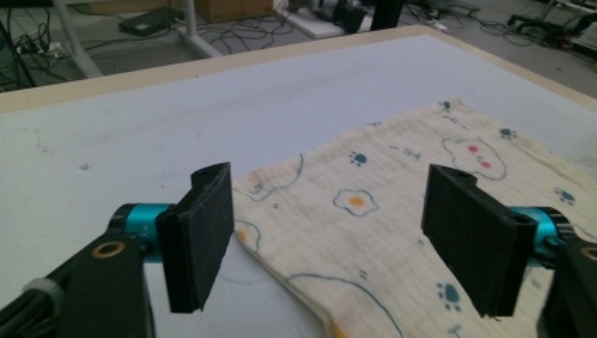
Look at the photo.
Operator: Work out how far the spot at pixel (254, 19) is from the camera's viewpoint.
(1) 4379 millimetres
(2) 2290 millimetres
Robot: (2) 2290 millimetres
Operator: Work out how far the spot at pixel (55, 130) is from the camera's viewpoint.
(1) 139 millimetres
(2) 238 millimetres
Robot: (2) 238 millimetres
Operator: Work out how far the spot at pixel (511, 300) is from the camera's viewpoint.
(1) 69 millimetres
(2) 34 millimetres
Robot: (1) 69 millimetres
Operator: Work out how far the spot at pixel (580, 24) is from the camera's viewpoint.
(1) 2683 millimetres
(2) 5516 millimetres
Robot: (1) 2683 millimetres
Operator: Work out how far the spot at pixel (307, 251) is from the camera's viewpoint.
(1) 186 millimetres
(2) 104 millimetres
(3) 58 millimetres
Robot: (1) 186 millimetres
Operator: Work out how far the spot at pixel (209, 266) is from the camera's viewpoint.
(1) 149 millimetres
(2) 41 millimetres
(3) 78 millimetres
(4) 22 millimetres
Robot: (3) 78 millimetres
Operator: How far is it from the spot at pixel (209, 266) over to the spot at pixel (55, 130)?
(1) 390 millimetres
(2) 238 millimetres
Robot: (2) 238 millimetres
